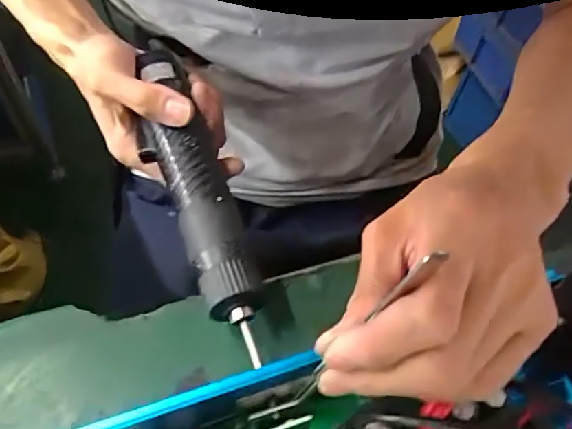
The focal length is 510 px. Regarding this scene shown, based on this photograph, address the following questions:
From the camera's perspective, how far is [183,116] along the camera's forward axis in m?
0.294

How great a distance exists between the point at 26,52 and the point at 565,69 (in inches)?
44.15

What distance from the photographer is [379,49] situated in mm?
397

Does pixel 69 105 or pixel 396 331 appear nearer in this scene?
pixel 396 331

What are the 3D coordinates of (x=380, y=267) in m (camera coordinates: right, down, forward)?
(0.040, 0.023, 0.219)

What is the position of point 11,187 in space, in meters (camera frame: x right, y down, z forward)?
(-0.605, -0.060, 1.095)

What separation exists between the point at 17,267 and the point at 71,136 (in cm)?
34.6

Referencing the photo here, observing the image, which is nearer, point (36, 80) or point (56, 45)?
point (56, 45)

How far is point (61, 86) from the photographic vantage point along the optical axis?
1.176 meters

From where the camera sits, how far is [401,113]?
1.549ft

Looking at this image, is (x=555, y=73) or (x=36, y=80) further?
(x=36, y=80)

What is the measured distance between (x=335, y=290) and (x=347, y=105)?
0.202 meters

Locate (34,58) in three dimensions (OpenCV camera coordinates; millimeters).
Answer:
(-569, -354, 1128)

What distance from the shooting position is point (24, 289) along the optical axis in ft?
3.285

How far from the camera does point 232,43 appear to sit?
39.4 cm

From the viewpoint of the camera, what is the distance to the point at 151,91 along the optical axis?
295mm

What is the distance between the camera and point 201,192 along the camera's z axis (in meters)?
0.285

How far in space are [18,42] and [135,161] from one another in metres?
0.959

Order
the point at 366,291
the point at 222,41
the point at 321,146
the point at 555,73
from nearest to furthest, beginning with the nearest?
the point at 366,291, the point at 555,73, the point at 222,41, the point at 321,146

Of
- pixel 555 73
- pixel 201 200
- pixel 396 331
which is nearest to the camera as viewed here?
pixel 396 331

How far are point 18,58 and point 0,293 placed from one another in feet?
1.688

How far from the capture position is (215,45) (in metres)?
0.393

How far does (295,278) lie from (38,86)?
105.3 cm
